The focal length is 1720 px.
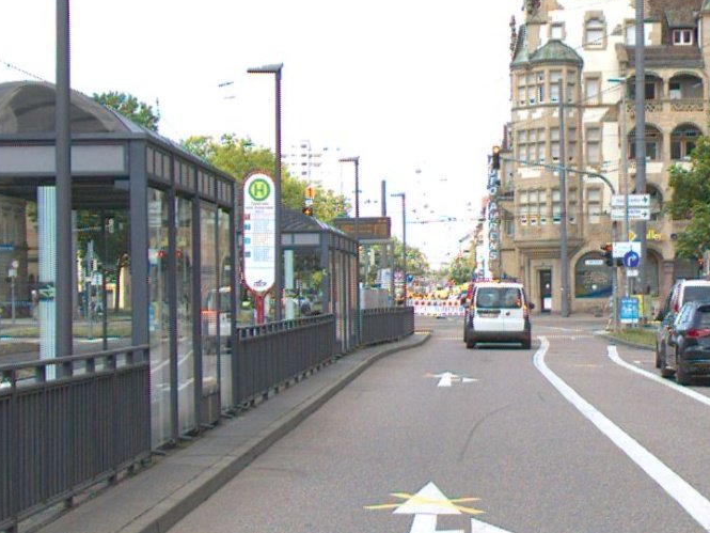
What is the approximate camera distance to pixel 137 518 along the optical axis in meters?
10.9

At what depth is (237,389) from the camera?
19.6 metres

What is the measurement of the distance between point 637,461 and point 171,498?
5295 millimetres

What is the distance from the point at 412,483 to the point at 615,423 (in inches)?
266

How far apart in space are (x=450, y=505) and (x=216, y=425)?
6.19m

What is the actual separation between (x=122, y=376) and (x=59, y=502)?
7.47 feet

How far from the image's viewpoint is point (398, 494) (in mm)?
13190

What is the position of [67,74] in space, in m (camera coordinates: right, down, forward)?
(-1.95, -1.25, 12.02)

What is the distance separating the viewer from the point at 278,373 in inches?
933

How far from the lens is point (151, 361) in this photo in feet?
46.2

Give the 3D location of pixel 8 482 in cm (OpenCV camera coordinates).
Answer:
(-189, 113, 964)

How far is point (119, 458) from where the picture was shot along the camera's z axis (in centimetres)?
1277

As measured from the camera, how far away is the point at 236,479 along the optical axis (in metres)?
14.3

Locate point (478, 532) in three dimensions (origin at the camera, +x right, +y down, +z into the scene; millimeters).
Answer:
(799, 1634, 11079)

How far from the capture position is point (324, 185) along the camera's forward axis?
212 feet

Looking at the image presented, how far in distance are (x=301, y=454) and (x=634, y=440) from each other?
372cm

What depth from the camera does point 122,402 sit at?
12860 millimetres
